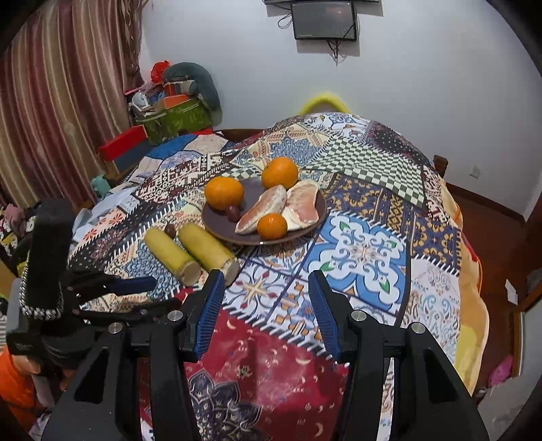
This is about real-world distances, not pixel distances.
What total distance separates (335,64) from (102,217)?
4.945 ft

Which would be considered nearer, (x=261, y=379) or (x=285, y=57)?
(x=261, y=379)

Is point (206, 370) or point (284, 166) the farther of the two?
point (284, 166)

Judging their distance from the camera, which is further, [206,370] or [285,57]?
[285,57]

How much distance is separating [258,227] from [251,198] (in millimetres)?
108

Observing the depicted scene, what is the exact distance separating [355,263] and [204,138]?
3.369 feet

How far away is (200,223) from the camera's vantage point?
1.075 feet

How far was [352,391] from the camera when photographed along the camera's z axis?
0.04 meters

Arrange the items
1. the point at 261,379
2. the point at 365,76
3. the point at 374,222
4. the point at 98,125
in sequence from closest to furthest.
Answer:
the point at 261,379, the point at 374,222, the point at 365,76, the point at 98,125

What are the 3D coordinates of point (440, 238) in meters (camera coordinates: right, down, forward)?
(0.274, 0.022, 0.242)

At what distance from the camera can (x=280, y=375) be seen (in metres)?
0.15

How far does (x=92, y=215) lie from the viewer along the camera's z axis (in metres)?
0.71

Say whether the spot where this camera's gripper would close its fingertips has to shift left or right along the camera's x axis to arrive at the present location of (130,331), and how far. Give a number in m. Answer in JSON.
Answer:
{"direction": "left", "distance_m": 0.056}

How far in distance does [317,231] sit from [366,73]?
4.258 feet

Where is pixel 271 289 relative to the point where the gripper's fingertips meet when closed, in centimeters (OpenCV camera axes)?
(0.7, 3.4, 9.5)

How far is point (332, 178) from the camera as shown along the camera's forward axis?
378 millimetres

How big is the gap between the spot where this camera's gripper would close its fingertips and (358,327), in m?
0.07

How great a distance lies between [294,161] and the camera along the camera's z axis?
1.510 ft

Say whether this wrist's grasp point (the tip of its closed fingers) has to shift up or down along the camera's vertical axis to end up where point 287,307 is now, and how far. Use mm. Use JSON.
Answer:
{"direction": "down", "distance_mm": 48}

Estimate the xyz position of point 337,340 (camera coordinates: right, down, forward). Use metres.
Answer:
(0.027, 0.042, 0.066)

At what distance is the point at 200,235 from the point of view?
0.874ft

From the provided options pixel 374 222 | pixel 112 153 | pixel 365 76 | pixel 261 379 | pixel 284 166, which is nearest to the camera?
pixel 261 379

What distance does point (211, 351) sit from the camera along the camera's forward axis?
172 millimetres

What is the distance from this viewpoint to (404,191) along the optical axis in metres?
0.34

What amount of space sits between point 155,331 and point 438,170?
95.7cm

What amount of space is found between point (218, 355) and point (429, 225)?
34.0 centimetres

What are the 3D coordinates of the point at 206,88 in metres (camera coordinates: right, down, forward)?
(-0.465, -1.077, 1.363)
